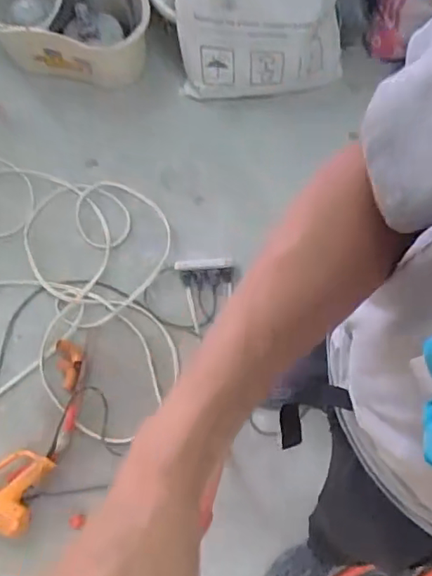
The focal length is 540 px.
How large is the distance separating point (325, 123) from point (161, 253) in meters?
0.717

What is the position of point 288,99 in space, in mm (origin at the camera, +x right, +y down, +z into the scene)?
(230, -583, 1739)

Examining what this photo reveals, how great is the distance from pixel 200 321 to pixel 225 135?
67.2 centimetres

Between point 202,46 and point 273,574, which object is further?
point 202,46

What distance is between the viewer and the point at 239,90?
1707mm

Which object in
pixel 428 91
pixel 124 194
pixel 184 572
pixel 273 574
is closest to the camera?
pixel 184 572

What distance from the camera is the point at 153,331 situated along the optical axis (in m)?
1.484

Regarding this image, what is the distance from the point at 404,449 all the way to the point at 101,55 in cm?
150.7

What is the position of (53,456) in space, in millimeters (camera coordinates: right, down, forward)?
(-414, 434, 1399)

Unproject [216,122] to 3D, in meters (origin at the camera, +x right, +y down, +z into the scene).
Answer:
(0.008, -0.519, 1.783)

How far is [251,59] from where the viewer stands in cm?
157.9

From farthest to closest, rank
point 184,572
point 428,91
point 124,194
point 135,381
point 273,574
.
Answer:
point 124,194, point 135,381, point 273,574, point 428,91, point 184,572

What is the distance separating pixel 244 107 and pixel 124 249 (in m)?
0.599

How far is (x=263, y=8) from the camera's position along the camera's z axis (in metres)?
1.493

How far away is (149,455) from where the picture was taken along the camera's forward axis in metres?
0.258

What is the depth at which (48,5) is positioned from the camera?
1649mm

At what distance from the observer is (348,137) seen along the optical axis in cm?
182.5

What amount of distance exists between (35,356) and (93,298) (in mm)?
224

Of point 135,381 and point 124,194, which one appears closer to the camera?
point 135,381

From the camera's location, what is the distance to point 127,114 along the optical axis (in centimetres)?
174.4

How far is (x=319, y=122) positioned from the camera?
1.790 metres

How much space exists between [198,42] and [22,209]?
0.679 metres
